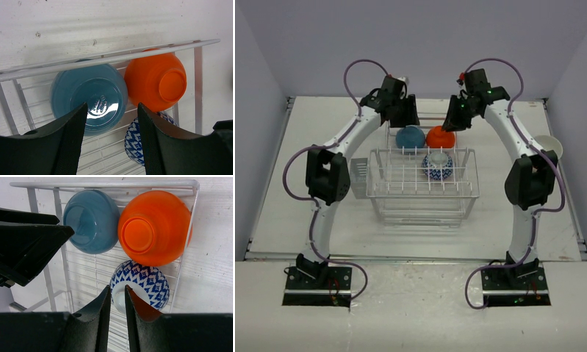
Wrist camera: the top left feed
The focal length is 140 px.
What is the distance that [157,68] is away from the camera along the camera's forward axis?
205 millimetres

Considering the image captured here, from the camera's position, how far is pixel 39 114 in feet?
0.79

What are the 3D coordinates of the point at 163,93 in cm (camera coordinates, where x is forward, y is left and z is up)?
(20.4, -6.5, -0.6)

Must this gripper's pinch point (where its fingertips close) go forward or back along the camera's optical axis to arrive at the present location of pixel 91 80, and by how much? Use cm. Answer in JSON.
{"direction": "forward", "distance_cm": 2.7}

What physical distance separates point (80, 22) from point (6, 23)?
106 millimetres

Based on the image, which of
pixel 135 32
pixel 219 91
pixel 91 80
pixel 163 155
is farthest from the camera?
pixel 219 91

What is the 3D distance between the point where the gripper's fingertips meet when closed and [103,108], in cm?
3.8

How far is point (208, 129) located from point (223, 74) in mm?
174

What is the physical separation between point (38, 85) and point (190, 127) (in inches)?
15.52

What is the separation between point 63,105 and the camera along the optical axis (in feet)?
0.55

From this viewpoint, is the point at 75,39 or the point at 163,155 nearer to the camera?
the point at 163,155

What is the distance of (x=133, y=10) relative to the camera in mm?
271

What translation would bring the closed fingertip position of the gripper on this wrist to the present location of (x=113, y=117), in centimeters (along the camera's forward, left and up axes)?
(4.6, -0.2, -1.5)

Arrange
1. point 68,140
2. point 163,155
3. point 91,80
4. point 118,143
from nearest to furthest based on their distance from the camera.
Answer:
point 163,155 → point 68,140 → point 91,80 → point 118,143

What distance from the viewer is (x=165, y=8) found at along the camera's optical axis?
0.30 m

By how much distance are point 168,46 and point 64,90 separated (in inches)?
9.92

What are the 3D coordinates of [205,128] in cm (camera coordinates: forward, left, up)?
(42.8, -26.5, -12.3)

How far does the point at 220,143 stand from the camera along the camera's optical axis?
3.4 centimetres

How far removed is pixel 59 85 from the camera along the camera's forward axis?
169 mm

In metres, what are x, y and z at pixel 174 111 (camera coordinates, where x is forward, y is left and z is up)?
(0.361, -0.141, -0.059)

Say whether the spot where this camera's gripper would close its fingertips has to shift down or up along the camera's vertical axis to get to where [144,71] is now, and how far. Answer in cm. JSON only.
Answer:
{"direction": "up", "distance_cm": 4.9}

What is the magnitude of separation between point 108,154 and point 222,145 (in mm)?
309

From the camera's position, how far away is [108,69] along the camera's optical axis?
0.20m

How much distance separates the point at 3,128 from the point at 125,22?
0.908 feet

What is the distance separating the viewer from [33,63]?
223 mm

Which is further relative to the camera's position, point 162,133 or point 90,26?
point 90,26

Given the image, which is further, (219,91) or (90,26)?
(219,91)
